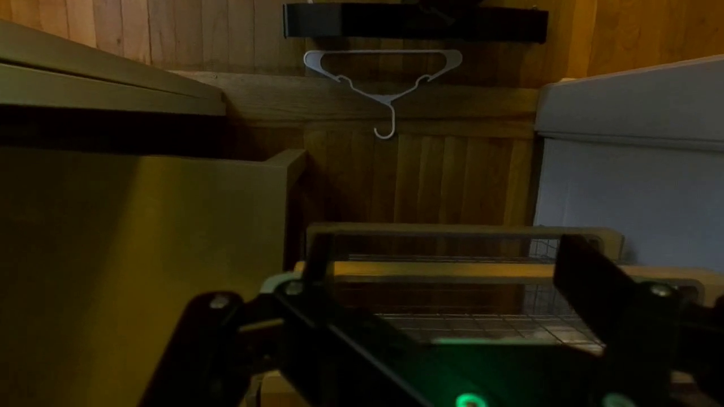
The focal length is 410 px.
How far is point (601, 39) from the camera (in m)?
1.036
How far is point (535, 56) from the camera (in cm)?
102.7
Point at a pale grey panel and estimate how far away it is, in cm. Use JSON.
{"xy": [628, 192], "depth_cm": 78.4}
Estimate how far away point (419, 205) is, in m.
1.081
